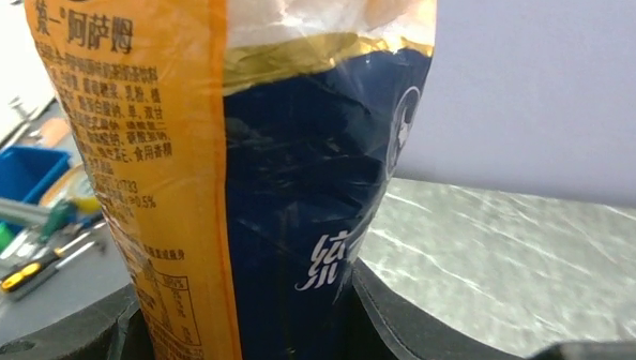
depth reading for the point at (346, 270): 3.5 inches
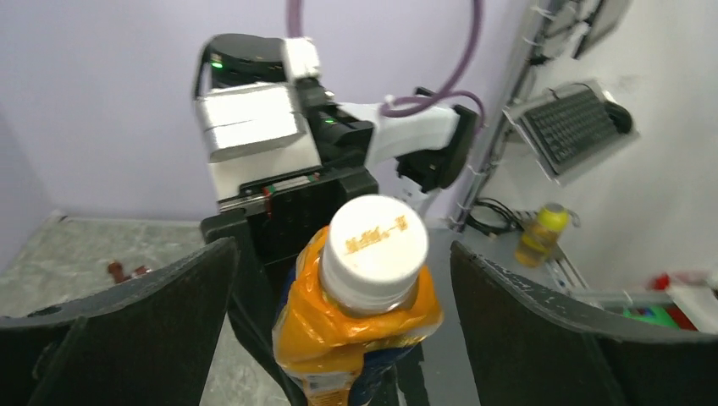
depth reading for the point at (462, 184): 37.0 inches
